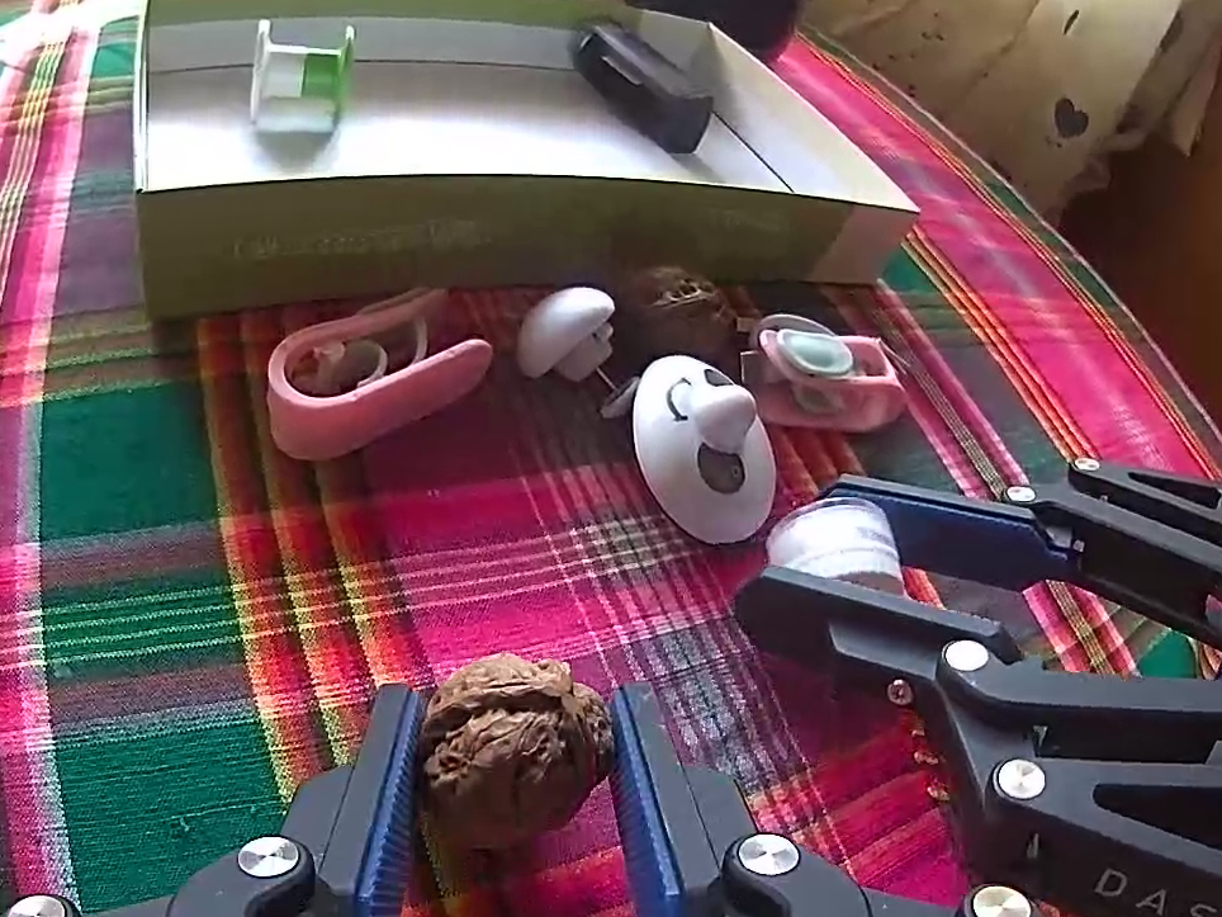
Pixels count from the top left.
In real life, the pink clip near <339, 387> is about 4 centimeters long.
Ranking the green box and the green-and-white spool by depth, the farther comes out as the green-and-white spool.
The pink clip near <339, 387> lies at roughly 15 centimeters from the camera.
